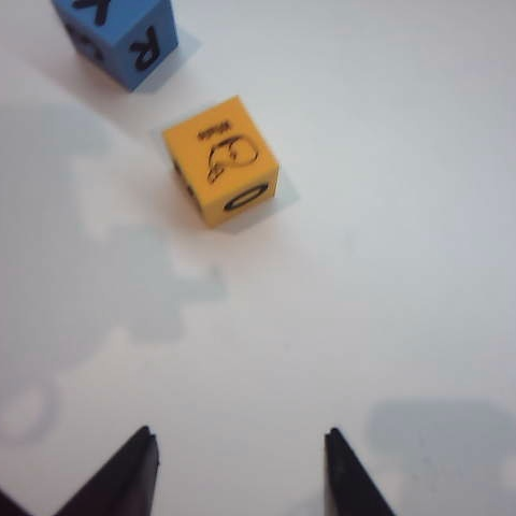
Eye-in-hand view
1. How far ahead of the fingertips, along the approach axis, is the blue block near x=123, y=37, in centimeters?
About 25.0 cm
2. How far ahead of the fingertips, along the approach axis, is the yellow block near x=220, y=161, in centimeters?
About 20.0 cm
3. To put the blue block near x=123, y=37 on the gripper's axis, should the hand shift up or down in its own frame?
Up
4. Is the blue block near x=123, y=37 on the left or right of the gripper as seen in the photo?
Left
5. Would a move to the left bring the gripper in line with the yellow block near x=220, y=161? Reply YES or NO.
YES
